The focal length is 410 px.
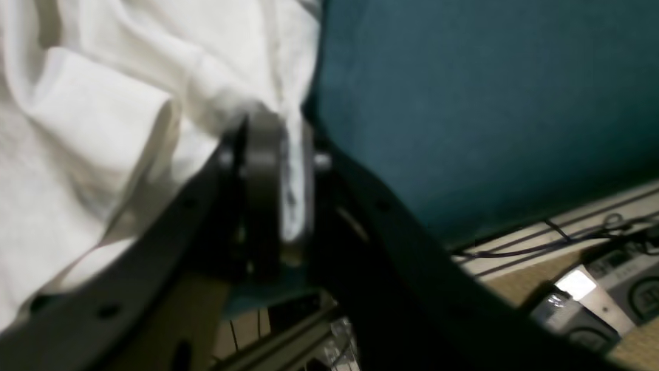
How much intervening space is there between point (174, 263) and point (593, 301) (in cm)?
78.5

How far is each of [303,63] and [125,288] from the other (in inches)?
3.01

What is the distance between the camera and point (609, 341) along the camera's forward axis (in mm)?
690

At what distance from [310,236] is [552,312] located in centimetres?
73.8

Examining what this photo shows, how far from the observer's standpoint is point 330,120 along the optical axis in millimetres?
117

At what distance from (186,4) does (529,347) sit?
12.9 cm

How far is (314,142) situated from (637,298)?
76.7cm

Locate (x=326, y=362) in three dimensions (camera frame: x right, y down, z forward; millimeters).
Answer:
(-10, 352, 831)

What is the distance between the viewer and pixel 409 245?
7.3 cm

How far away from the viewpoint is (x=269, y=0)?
0.381 feet

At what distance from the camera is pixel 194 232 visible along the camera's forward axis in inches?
2.84

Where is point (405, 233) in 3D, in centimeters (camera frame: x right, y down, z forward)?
(1.3, 0.9, 7.6)

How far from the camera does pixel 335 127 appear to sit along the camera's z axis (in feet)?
0.386

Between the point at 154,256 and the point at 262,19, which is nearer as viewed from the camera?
the point at 154,256

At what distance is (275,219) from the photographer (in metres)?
0.093

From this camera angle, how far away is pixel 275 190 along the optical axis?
0.297 feet

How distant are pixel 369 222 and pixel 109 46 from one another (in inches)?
4.48

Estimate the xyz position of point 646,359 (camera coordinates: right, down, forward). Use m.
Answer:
(0.490, 0.270, 0.696)

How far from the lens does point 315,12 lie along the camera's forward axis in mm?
113
